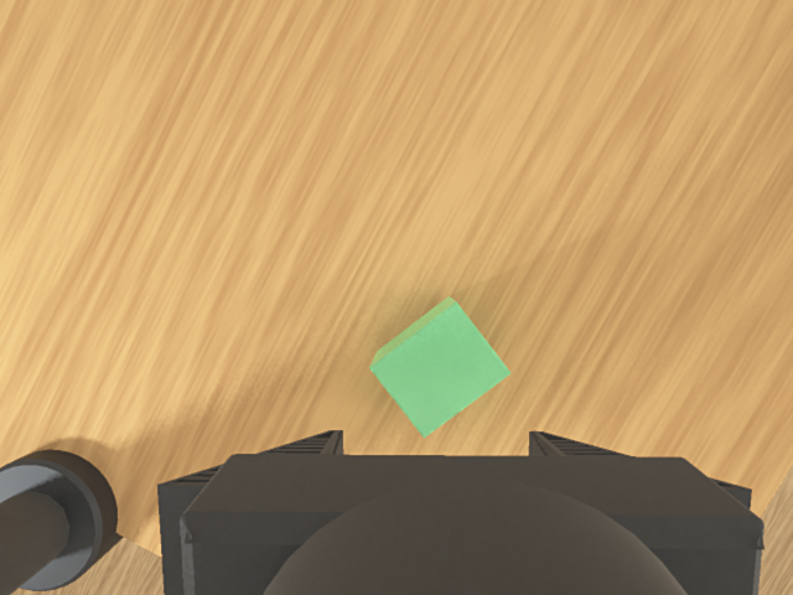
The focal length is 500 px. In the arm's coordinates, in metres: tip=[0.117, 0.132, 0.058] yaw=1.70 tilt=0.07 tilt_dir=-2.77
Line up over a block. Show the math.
Block: at (438, 366)
Where the gripper would land: (427, 381)
Offset right in the picture ~ 0.005 m
Offset up in the picture ~ 0.008 m
Picture right, in the arm's axes = (cos(yaw), sin(yaw)) = (cos(1.70), sin(1.70)) = (-0.129, 0.992)
Picture up, in the arm's axes = (-sin(yaw), cos(yaw)) = (-0.992, -0.129)
Move = offset right * picture right + offset up * picture up = 0.005 * (-0.129, 0.992) + 0.008 * (-0.992, -0.129) = (-0.009, 0.004) m
Target = tip + move = (0.117, 0.132) + (-0.009, 0.004) = (0.108, 0.136) m
Length of the move = sqrt((-0.009)**2 + 0.004**2) = 0.010 m
Already lined up (within 0.02 m)? 0.010 < 0.02, so yes
